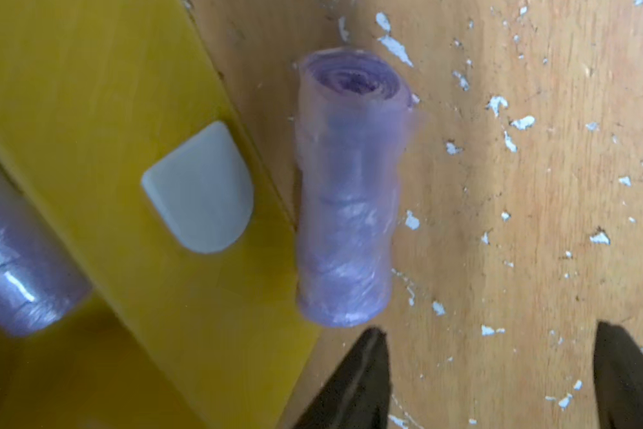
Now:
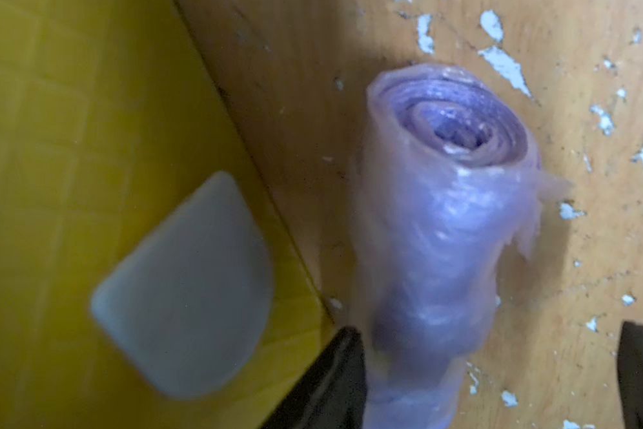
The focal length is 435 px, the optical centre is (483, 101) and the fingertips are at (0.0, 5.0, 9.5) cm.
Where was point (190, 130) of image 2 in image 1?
[198, 93]
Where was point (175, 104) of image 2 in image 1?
[189, 76]
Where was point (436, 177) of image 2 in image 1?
[342, 113]
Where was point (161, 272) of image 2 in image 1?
[181, 174]
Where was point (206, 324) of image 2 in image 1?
[206, 207]
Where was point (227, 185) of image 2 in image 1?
[222, 130]
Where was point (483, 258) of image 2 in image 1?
[380, 168]
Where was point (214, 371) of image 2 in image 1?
[217, 240]
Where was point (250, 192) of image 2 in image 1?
[237, 136]
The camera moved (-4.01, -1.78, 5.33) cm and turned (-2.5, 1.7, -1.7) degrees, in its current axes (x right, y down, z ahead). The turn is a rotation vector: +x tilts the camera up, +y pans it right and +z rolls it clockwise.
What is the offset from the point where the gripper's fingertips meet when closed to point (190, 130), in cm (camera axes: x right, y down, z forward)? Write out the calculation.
Match in image 1: (198, 93)
Lens distortion: small
Corrected for the turn = (198, 93) rotated by (2.5, -1.7, 1.7) degrees = (179, 65)
Disparity in y = 65 − 130 = -65 px
Pixels from centre = 65 − 101 = -36 px
Depth = (focal length × move down − pixels from centre × move ahead) ÷ disparity = (435 × (-1.78) − (-36) × 5.33) ÷ (-65) = (-774.3 − (-191.88)) ÷ (-65) = -582.42 ÷ (-65) = 9.0 cm
Right of the camera = (x − centre x) × depth ÷ focal length = (190 − 483) × 9.0 ÷ 435 = -6.1 cm
Down from the camera = (y − centre y) × depth ÷ focal length = (130 − 101) × 9.0 ÷ 435 = 0.6 cm
Offset = (right, down, depth) − fingertips = (-6.1, 0.6, 9.0) − (0.0, 5.0, 9.5) = (-6.1, -4.4, -0.5) cm
Between the fingers? no
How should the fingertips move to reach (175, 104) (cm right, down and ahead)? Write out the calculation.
Match in image 1: (189, 76)
Lens distortion: small
Corrected for the turn = (189, 76) rotated by (2.5, -1.7, 1.7) degrees = (170, 47)
Disparity in y = 47 − 104 = -57 px
Pixels from centre = 47 − 101 = -54 px
Depth = (focal length × move down − pixels from centre × move ahead) ÷ disparity = (435 × (-1.78) − (-54) × 5.33) ÷ (-57) = (-774.3 − (-287.82)) ÷ (-57) = -486.48 ÷ (-57) = 8.5 cm
Right of the camera = (x − centre x) × depth ÷ focal length = (175 − 483) × 8.5 ÷ 435 = -6.0 cm
Down from the camera = (y − centre y) × depth ÷ focal length = (104 − 101) × 8.5 ÷ 435 = 0.1 cm
Offset = (right, down, depth) − fingertips = (-6.0, 0.1, 8.5) − (0.0, 5.0, 9.5) = (-6.0, -4.9, -1.0) cm
Between the fingers? no
